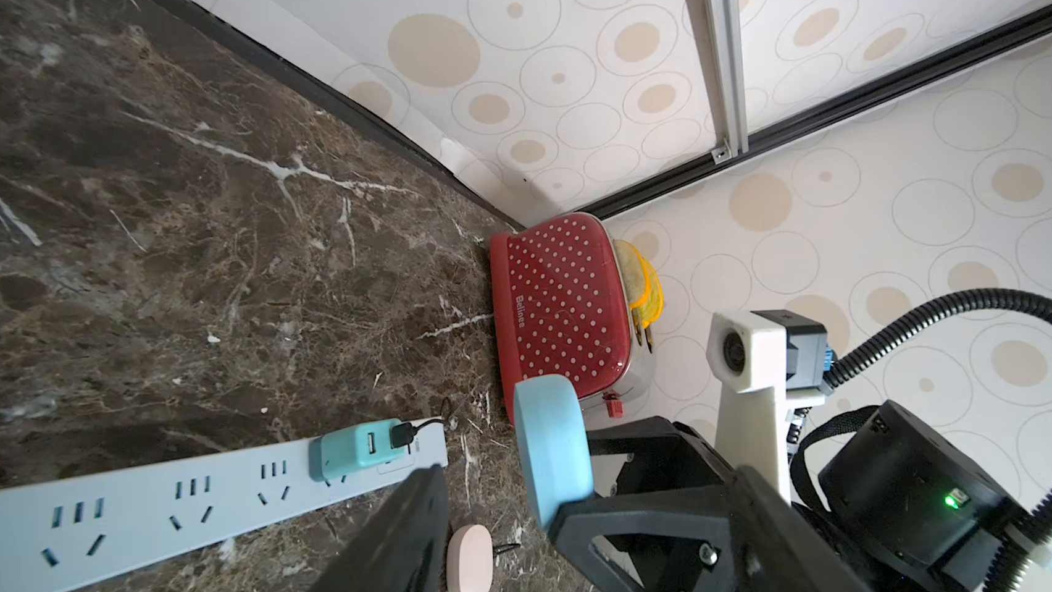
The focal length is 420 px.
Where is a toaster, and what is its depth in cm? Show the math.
Position in the image: (559, 301)
Endpoints: (496, 328), (631, 311)
Size in the image = sqrt((631 - 496)**2 + (328 - 311)**2) = 136 px
Physical size ~ 18.9 cm
Depth = focal length * physical size / size in the image = 420 * 18.9 / 136 = 58.4 cm
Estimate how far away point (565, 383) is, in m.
0.178
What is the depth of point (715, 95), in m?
0.649
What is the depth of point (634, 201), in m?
0.834
